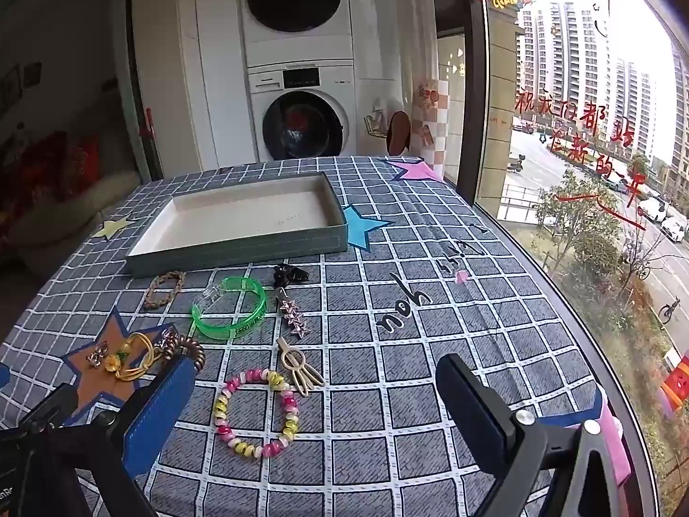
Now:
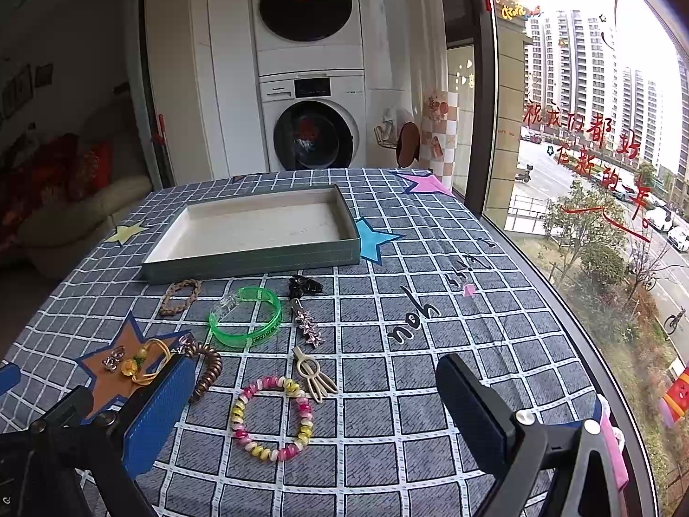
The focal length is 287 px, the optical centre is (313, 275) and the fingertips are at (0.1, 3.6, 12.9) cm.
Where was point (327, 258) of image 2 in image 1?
[313, 246]
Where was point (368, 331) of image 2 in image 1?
[356, 320]
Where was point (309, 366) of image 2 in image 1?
[294, 357]
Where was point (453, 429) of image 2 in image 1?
[447, 422]
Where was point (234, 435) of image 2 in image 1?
[217, 431]
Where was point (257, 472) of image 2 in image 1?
[242, 469]
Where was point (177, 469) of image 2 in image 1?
[160, 468]
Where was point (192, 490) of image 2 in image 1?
[176, 489]
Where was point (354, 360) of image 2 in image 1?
[341, 350]
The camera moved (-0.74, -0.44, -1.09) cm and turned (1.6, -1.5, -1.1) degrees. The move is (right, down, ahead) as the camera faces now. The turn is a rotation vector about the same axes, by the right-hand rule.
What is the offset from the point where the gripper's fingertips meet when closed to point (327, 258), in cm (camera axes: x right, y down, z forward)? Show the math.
In image 1: (313, 246)
Lens distortion: small
With the camera's turn undone = (313, 246) rotated by (-1.6, 1.5, 1.1) degrees = (321, 254)
Parallax in x = 321 - 327 = -6 px, too small to triangulate
Depth ~ 34.6 cm
Right of the camera = (x - centre x) * depth / focal length = (327 - 313) * 34.6 / 287 = 1.7 cm
Down from the camera = (y - centre y) * depth / focal length = (258 - 275) * 34.6 / 287 = -2.0 cm
From the fingertips = (right, down, depth) - fingertips = (1.7, -2.0, 34.6) - (0.1, 3.6, 12.9) = (1.6, -5.6, 21.7) cm
Between the fingers? no
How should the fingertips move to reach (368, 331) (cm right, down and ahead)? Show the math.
In image 1: (356, 320)
Lens distortion: small
With the camera's turn undone = (356, 320) rotated by (-1.6, 1.5, 1.1) degrees = (363, 329)
Parallax in x = 363 - 368 = -5 px, too small to triangulate
Depth ~ 26.5 cm
Right of the camera ~ 5.2 cm
Down from the camera ~ 5.3 cm
From the fingertips = (right, down, depth) - fingertips = (5.2, 5.3, 26.5) - (0.1, 3.6, 12.9) = (5.1, 1.7, 13.6) cm
Between the fingers? no
